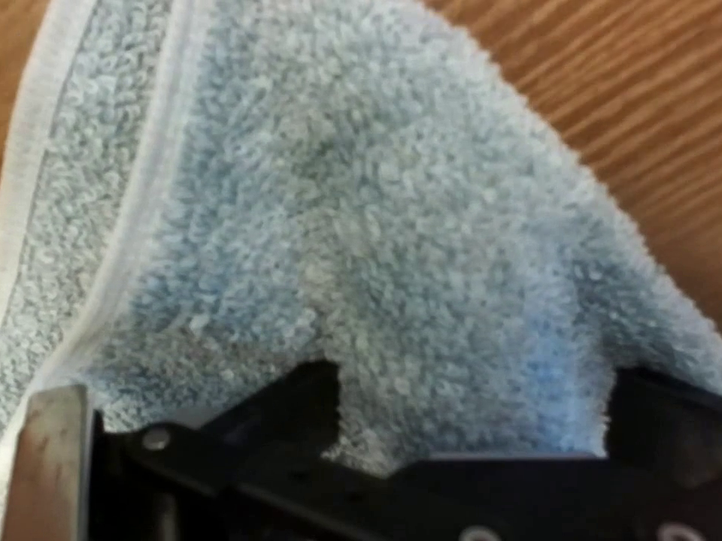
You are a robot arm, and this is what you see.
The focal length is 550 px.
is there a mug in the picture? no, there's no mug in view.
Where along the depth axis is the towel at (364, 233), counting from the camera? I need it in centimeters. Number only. 12.1
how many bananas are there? there are zero bananas here.
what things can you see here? a pale blue-grey towel, a brown wood-grain surface and the black gripper at the bottom.
